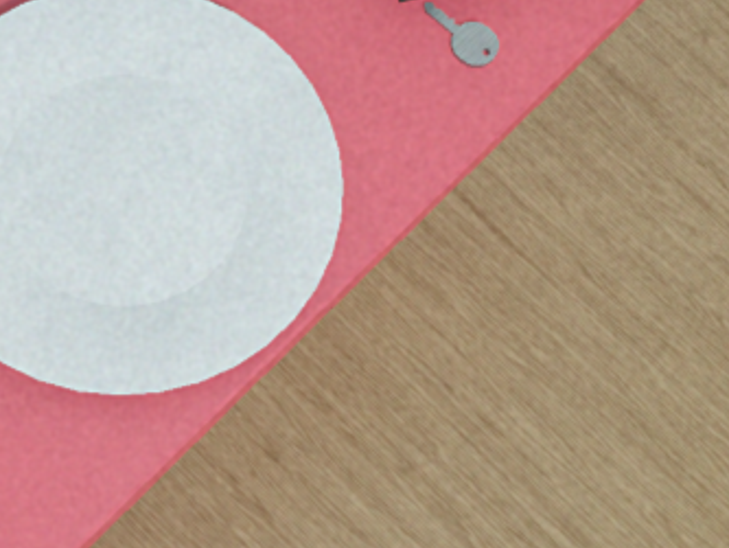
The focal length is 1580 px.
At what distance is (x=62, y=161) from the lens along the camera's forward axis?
29.21 inches

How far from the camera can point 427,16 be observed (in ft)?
2.63

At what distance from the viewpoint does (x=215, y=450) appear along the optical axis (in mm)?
1515

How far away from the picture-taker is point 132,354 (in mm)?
710

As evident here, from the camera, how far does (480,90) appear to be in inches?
31.23

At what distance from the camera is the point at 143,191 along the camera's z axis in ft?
2.44

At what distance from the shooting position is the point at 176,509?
1.49 meters
